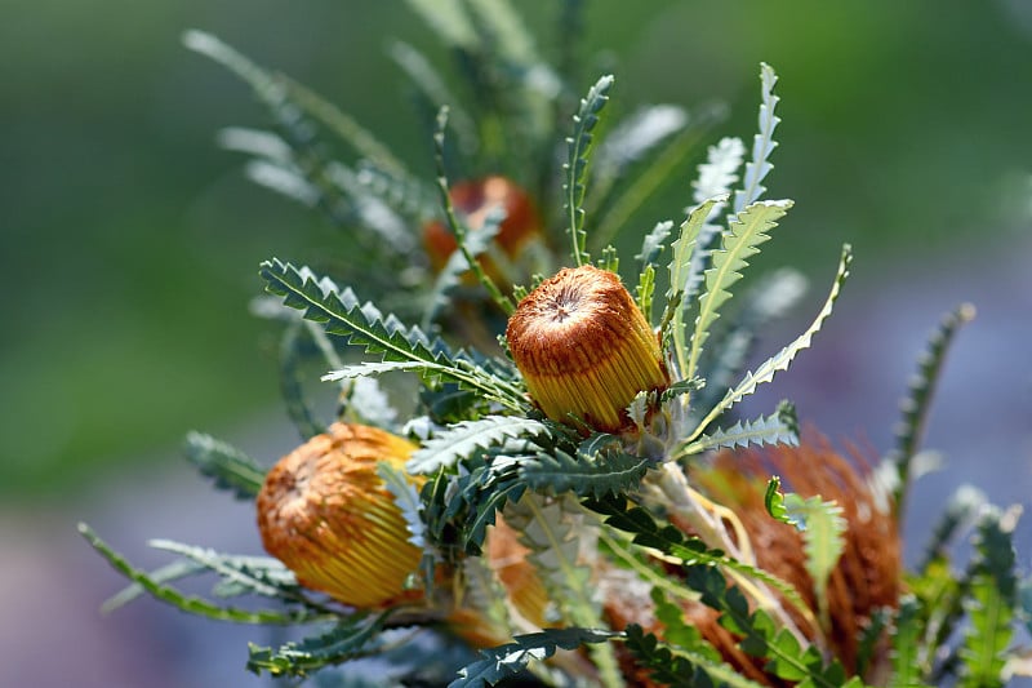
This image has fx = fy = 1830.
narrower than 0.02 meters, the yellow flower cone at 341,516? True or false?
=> false
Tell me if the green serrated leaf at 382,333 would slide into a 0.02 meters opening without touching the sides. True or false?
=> true
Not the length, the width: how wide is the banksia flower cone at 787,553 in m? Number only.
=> 0.074
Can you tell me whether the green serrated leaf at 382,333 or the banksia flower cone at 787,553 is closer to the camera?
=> green serrated leaf
